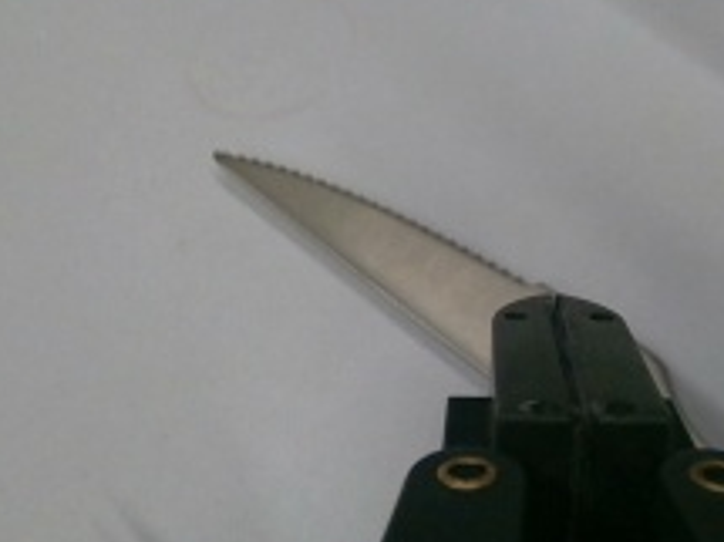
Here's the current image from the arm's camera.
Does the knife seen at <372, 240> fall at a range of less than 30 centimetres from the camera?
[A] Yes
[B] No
[A]
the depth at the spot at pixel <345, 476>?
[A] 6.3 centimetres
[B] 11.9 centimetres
[B]
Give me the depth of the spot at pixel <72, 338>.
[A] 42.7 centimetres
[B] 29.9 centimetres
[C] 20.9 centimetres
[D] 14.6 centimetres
[D]
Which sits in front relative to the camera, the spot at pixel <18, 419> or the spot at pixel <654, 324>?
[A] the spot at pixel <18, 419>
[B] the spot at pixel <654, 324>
[B]
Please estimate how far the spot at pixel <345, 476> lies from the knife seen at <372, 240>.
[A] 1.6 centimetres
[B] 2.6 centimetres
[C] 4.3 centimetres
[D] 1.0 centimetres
[C]
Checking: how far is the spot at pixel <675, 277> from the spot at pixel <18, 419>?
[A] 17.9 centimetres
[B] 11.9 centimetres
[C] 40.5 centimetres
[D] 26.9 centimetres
[B]
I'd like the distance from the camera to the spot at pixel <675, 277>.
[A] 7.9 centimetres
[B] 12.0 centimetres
[B]
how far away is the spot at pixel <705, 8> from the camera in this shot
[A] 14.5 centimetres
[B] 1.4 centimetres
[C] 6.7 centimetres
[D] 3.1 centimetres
[A]
